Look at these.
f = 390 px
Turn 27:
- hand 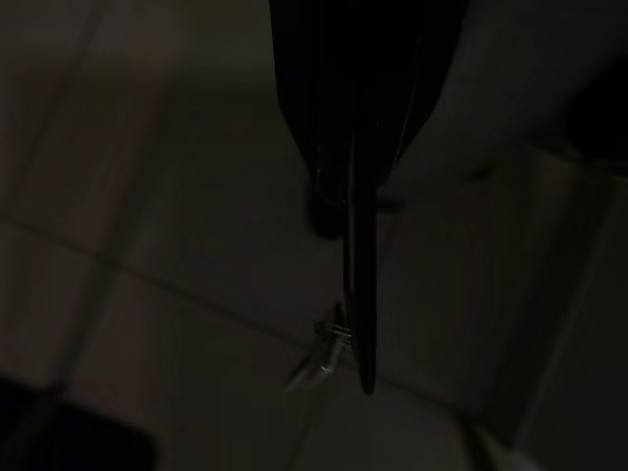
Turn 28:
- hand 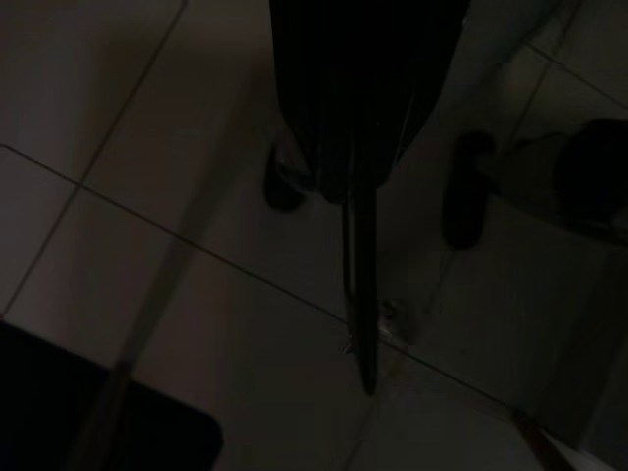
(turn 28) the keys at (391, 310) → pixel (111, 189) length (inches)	20
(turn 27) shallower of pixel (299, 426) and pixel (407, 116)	pixel (407, 116)
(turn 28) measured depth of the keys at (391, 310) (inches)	26
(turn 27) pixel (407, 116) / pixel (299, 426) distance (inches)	27
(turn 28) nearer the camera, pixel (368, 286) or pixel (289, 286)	pixel (368, 286)
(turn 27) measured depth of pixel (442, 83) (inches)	3
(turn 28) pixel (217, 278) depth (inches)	25
